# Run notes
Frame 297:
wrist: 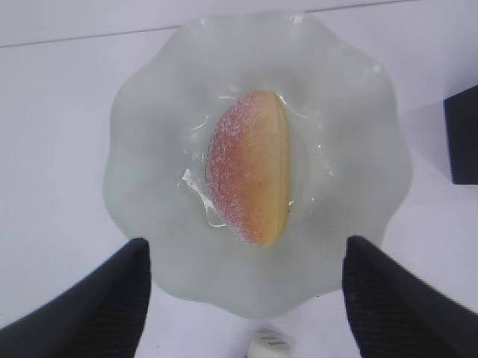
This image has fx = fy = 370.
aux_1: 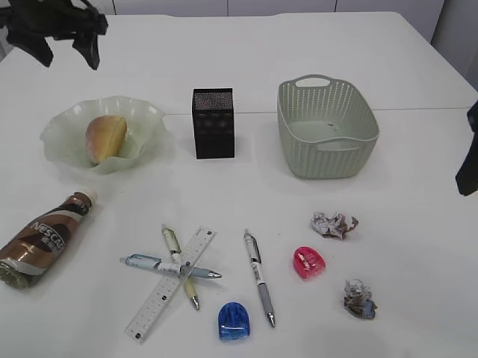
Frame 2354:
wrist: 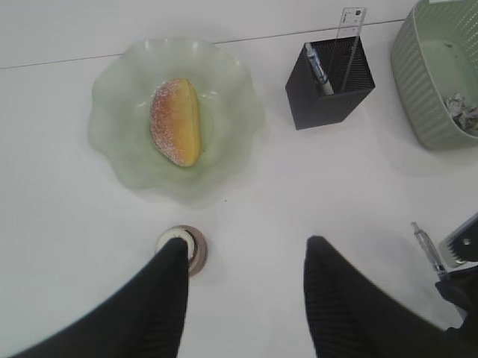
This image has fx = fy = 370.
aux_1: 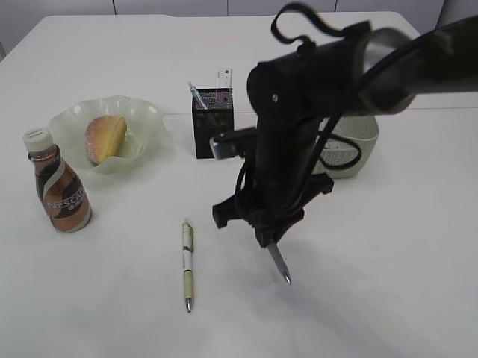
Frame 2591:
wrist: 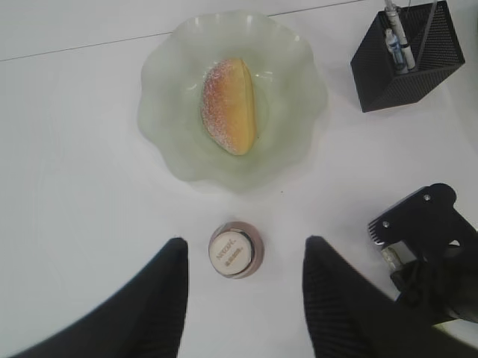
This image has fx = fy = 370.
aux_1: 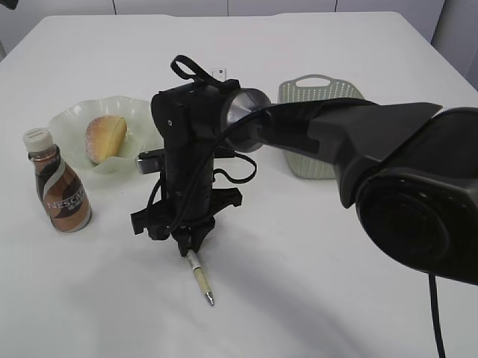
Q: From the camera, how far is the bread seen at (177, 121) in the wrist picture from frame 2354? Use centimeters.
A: The scene depth at the bread seen at (177, 121) in the wrist picture from frame 2354 is 45 cm.
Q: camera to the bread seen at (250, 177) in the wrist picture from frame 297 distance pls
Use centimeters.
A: From the lens, the bread seen at (250, 177) in the wrist picture from frame 297 is about 25 cm away.
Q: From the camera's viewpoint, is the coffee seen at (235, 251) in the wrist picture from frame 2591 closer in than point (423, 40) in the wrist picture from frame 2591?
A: Yes.
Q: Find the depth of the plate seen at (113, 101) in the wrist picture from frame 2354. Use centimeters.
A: The picture puts the plate seen at (113, 101) in the wrist picture from frame 2354 at a depth of 48 cm.
